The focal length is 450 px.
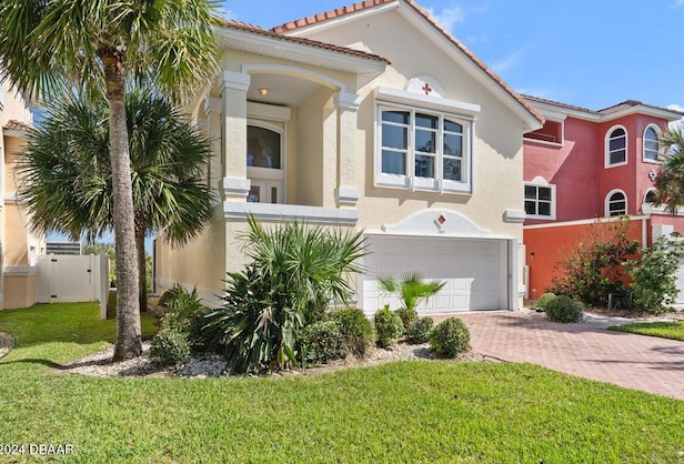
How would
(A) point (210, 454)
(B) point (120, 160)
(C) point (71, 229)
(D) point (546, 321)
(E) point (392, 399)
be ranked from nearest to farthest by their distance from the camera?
(A) point (210, 454) → (E) point (392, 399) → (B) point (120, 160) → (C) point (71, 229) → (D) point (546, 321)

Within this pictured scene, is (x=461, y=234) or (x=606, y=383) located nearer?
(x=606, y=383)

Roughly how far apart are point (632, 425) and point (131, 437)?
559 cm

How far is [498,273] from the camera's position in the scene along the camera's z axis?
1567cm

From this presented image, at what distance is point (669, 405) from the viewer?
5825 millimetres

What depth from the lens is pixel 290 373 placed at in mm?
7482

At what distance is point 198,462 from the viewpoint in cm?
428

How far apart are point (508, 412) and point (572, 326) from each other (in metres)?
8.29

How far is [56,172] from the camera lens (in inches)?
418

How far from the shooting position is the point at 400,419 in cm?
531

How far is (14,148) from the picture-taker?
53.3 ft

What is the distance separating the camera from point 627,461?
4.44 metres

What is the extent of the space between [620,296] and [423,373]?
39.0ft

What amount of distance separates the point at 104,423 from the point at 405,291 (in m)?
6.85

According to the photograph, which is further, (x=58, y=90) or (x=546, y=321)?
(x=546, y=321)

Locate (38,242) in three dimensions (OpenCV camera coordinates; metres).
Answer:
(-13.33, 0.46, 19.50)

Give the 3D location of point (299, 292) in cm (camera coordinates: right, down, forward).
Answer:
(-75, 105, 779)

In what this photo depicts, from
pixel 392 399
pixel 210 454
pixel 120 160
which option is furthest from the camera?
pixel 120 160

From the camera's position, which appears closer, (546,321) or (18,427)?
(18,427)

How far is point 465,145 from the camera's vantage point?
14.8 metres

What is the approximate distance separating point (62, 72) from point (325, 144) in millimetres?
6191

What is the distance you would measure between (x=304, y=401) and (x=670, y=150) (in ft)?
59.3

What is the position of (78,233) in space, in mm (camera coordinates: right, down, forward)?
(-6629, 41, 11170)
